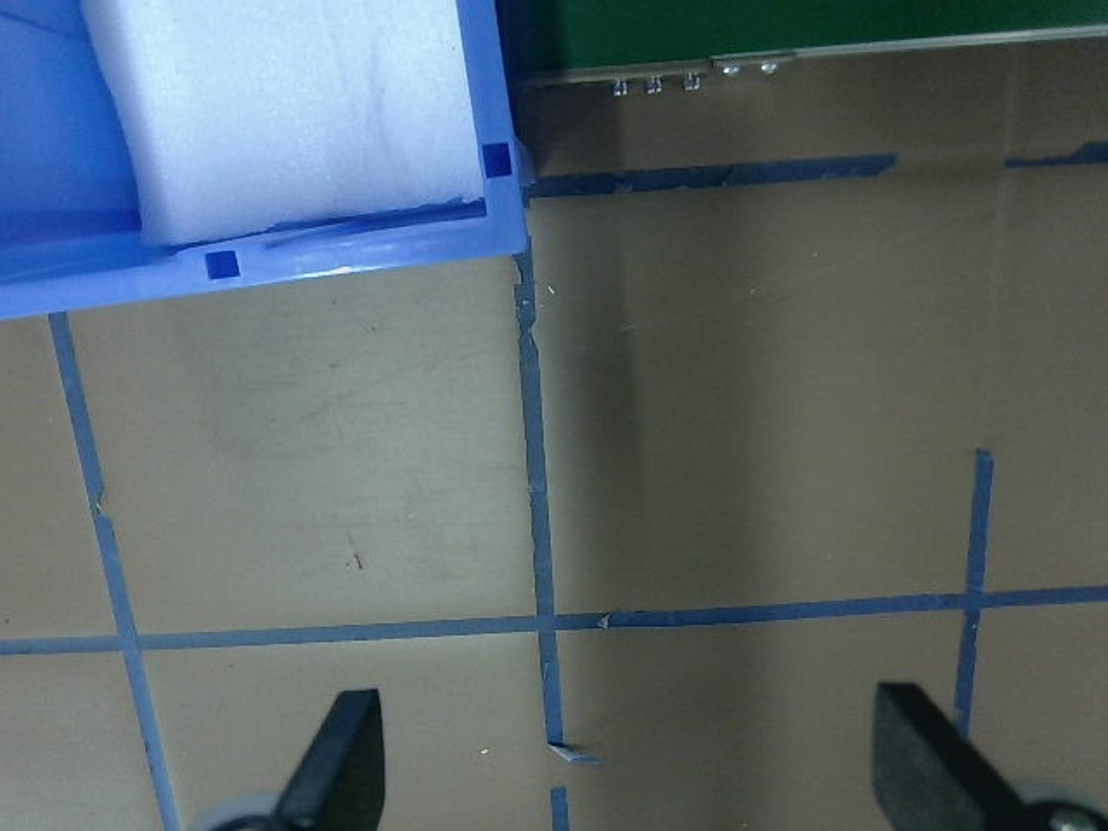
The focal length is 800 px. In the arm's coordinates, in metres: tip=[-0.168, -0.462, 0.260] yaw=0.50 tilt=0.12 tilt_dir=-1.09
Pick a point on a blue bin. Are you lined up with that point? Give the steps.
Blue bin: at (75, 251)
Going straight down, the gripper lands at: (586, 410)
Gap right in the picture ≈ -0.209 m
Gap up in the picture ≈ 0.089 m
Picture right, in the arm's axes = (cos(yaw), sin(yaw)) = (cos(0.50), sin(0.50)) = (0.878, 0.479)
Picture up, in the arm's axes = (-sin(yaw), cos(yaw)) = (-0.479, 0.878)
Move = gap right × picture right + gap up × picture up = -0.209 × (0.878, 0.479) + 0.089 × (-0.479, 0.878) = (-0.226, -0.022) m
New position = tip + move = (-0.168, -0.462) + (-0.226, -0.022) = (-0.394, -0.484) m
Length of the move = √((-0.226)² + (-0.022)²) = 0.227 m
Lined up (within 0.02 m)? 0.227 ≥ 0.02, so no
